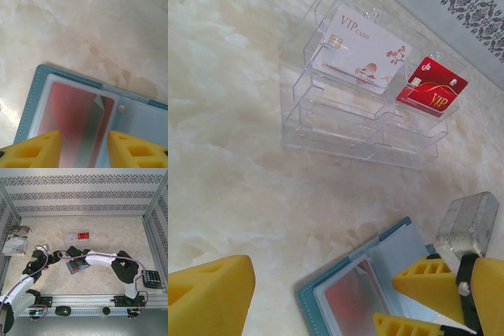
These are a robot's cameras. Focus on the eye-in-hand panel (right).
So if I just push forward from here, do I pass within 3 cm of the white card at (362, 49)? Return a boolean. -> False
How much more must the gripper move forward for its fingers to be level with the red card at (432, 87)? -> 24.9 cm from the fingertips.
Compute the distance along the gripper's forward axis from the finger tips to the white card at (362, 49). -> About 19.1 cm, forward only.
